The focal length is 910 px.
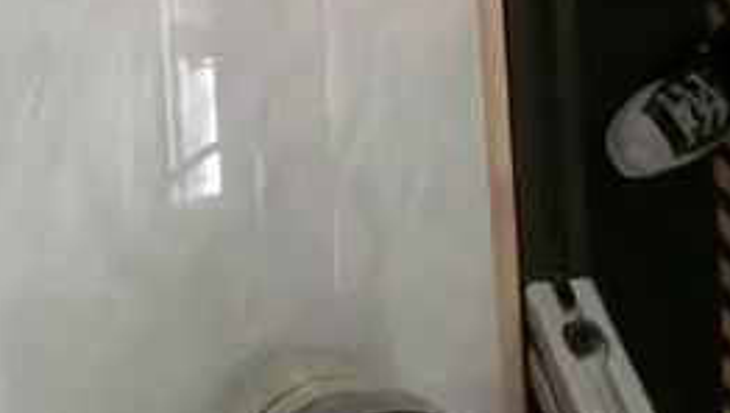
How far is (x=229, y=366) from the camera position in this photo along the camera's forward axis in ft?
0.76

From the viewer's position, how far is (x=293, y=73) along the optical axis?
0.24m

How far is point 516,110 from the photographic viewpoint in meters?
0.25

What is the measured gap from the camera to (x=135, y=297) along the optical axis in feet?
0.74

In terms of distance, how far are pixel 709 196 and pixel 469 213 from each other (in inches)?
38.62

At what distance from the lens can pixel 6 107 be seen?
0.22 metres

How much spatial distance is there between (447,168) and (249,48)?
0.199 feet

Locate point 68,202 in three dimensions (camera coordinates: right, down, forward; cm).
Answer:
(-7.5, -0.1, 22.5)

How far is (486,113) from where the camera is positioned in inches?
9.81

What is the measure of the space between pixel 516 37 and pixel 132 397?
0.457 feet

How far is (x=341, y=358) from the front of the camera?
23.5 centimetres

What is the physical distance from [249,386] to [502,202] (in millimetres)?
86

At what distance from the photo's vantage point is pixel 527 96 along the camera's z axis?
0.25 meters

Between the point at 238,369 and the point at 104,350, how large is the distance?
0.04m

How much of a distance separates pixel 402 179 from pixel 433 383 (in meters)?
0.06

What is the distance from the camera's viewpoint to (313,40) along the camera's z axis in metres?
0.24

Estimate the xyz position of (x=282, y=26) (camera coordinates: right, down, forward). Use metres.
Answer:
(-0.021, -0.046, 0.238)

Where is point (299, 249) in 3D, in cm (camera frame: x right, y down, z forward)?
(-1.7, 1.2, 23.7)
